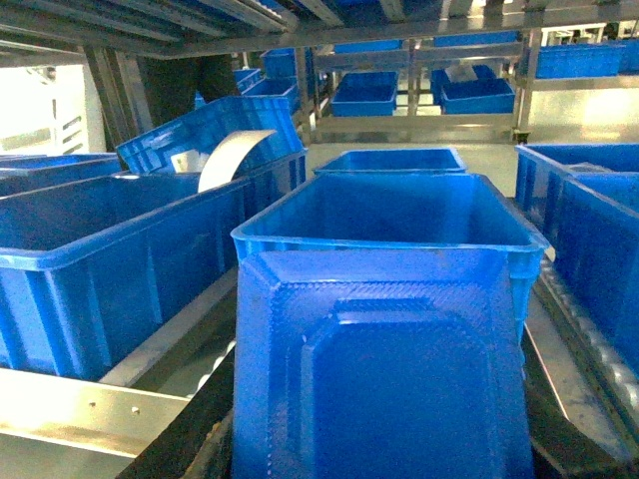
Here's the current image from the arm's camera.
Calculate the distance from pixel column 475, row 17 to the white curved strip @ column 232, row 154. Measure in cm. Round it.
67 centimetres
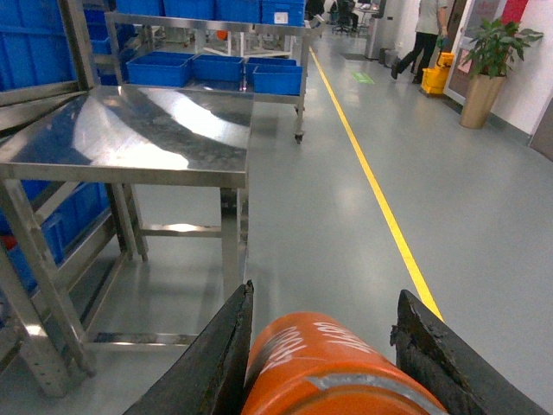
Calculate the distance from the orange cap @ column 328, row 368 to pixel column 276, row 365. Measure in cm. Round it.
2 centimetres
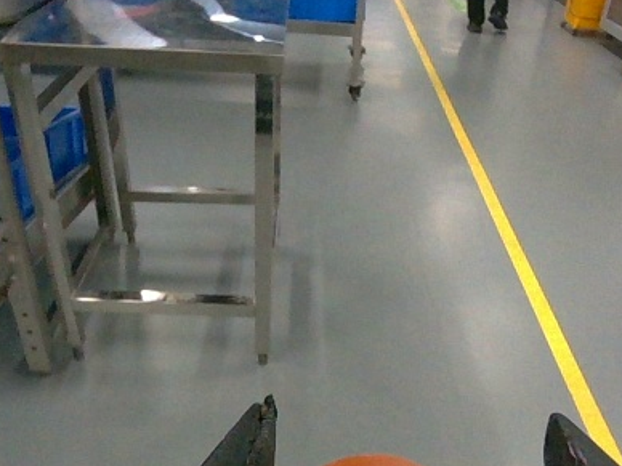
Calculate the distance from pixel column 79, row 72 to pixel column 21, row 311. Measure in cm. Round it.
58 centimetres
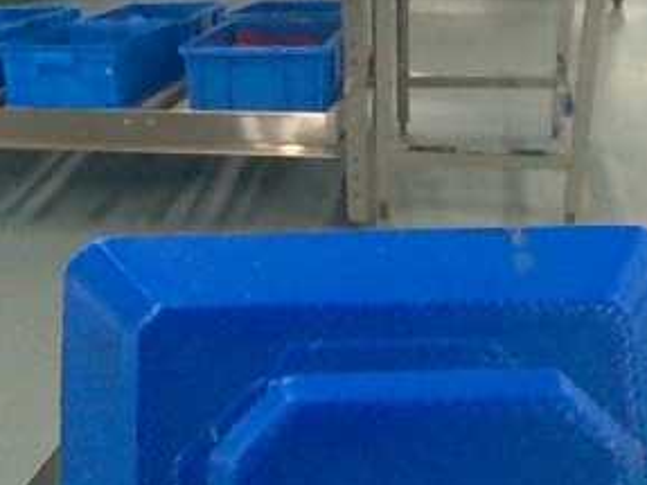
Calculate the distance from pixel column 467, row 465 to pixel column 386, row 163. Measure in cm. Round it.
229 centimetres
